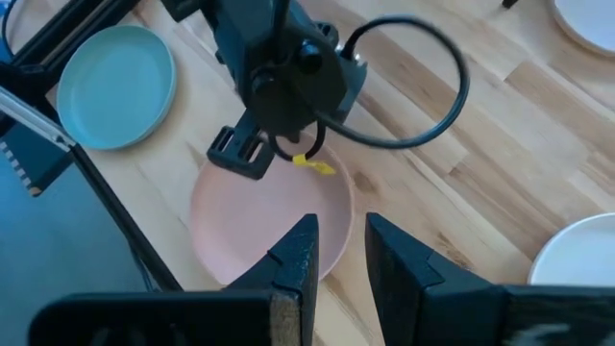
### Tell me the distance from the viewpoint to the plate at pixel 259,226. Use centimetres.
about 38.1 cm

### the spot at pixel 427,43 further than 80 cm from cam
no

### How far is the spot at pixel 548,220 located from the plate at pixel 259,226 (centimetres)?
about 31.7 cm

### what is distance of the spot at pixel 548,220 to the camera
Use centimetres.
about 32.4 cm

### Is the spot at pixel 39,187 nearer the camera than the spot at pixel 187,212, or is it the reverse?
the spot at pixel 187,212

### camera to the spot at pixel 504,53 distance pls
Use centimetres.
about 36.3 cm

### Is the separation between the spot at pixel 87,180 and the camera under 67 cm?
yes

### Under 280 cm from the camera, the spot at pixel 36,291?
yes

